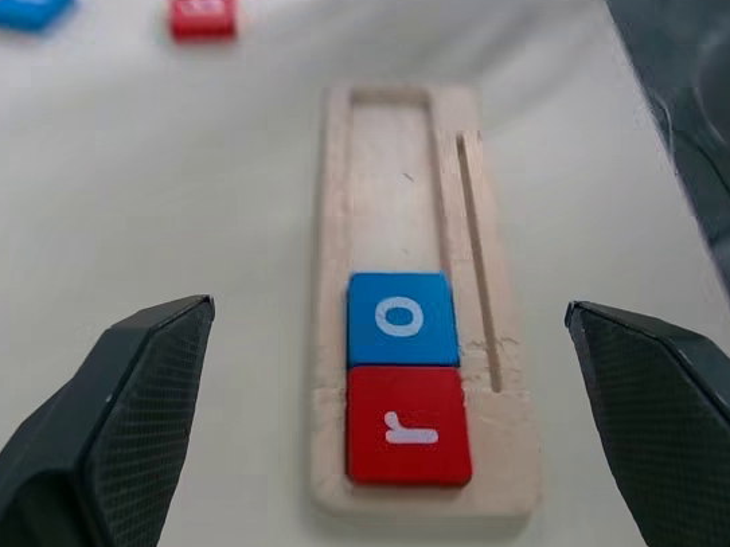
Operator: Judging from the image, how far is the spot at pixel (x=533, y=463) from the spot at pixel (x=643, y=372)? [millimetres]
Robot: 68 mm
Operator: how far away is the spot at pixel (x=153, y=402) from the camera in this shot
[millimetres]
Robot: The camera is 72 mm from the spot at pixel (x=153, y=402).
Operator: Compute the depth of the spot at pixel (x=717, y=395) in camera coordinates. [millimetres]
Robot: Depth: 66 mm.
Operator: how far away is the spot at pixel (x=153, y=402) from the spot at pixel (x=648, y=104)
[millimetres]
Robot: About 238 mm, straight-line.
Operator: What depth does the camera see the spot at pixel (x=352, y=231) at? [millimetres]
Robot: Looks like 180 mm.
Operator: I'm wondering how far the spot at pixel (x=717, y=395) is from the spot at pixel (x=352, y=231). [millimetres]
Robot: About 127 mm apart.
